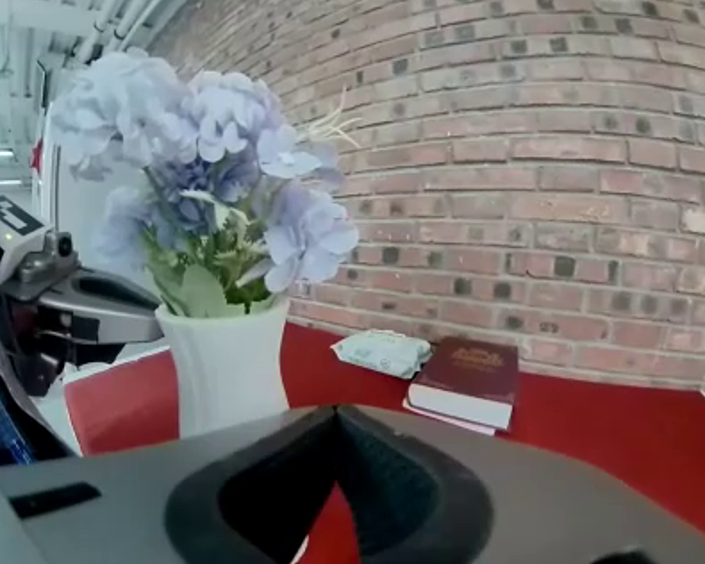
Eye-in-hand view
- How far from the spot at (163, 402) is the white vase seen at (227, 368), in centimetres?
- About 38.7 cm.
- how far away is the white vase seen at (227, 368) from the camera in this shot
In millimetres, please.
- About 131 mm.
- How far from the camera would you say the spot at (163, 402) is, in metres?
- About 0.376 m.
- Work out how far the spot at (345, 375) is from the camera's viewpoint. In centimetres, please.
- About 52.8 cm.
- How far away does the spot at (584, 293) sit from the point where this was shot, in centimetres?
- About 44.5 cm.
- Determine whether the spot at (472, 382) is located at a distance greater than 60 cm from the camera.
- No.
